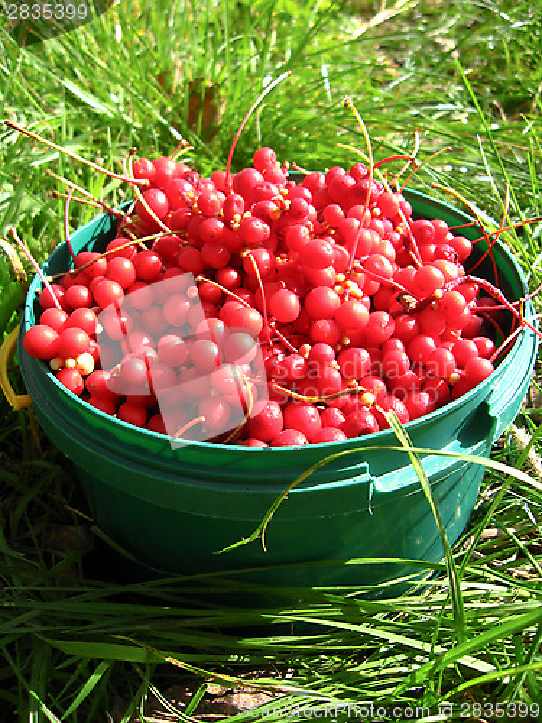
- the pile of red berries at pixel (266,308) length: 7 in
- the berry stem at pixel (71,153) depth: 16 in
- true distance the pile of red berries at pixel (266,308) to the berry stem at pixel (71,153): 4 in
